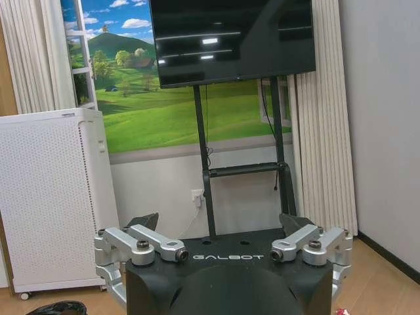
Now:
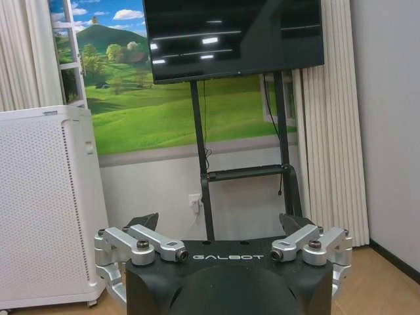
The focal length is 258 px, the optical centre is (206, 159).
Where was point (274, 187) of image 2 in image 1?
[270, 183]
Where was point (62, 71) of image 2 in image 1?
[74, 75]
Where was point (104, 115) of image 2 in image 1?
[113, 116]
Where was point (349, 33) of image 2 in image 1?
[339, 42]
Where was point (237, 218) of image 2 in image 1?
[236, 212]
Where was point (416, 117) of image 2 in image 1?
[396, 119]
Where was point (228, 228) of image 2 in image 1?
[228, 222]
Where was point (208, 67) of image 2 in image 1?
[210, 72]
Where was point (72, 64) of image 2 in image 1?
[84, 69]
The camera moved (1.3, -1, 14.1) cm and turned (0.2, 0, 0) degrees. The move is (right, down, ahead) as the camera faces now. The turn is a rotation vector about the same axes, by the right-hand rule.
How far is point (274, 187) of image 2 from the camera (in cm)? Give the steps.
In image 1: (270, 183)
Lens distortion: small
Corrected for the turn = (270, 183) rotated by (-0.2, 0, 0) degrees = (270, 184)
Shift in x = 270 - 274 = -4 px, too small to triangulate
Depth ≈ 177.0 cm
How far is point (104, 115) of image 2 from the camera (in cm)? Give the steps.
In image 1: (113, 116)
Lens distortion: small
Corrected for the turn = (113, 116) rotated by (-0.2, 0, 0) degrees = (113, 117)
Shift in x = 113 - 104 = 9 px, too small to triangulate
Depth ≈ 175.2 cm
